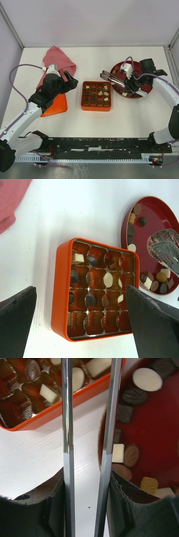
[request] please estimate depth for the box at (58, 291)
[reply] The box at (58, 291) appears at a camera distance of 0.299 metres.
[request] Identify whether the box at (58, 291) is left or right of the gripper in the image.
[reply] The lateral correction needed for the box at (58, 291) is to the left.
